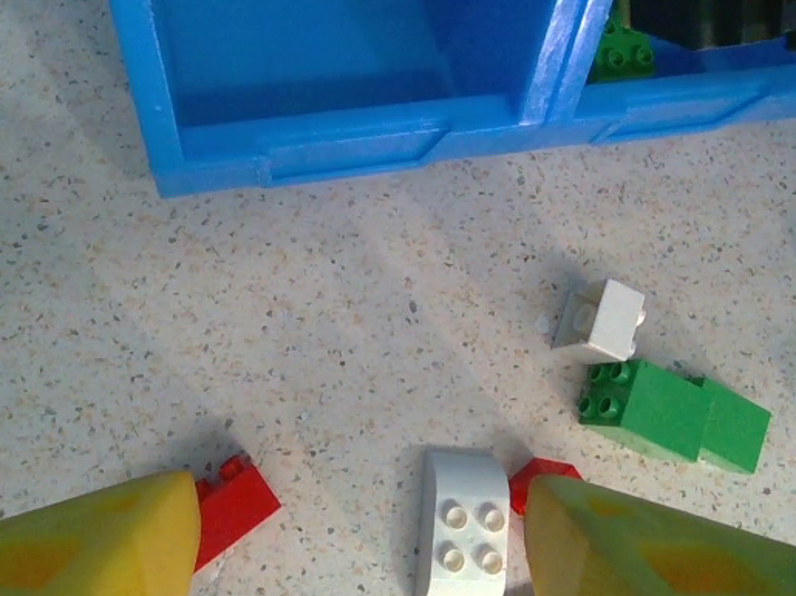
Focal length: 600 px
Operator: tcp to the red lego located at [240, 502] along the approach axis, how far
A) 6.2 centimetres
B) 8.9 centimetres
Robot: B
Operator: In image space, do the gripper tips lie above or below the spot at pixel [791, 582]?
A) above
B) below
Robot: A
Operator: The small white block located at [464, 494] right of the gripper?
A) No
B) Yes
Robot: B
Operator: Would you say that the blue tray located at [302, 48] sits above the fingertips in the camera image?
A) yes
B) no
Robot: A
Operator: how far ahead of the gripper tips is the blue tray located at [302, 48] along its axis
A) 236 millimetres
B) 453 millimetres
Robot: A
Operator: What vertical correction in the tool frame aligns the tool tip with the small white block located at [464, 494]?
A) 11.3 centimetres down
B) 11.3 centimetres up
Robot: A
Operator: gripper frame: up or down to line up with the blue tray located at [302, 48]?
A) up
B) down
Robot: A
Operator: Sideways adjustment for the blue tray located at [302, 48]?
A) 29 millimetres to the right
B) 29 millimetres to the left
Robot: B
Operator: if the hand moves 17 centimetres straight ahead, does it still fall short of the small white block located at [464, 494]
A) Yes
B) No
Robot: B
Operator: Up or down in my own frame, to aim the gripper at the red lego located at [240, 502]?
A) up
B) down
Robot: B
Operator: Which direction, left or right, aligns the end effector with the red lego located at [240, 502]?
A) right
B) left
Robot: B
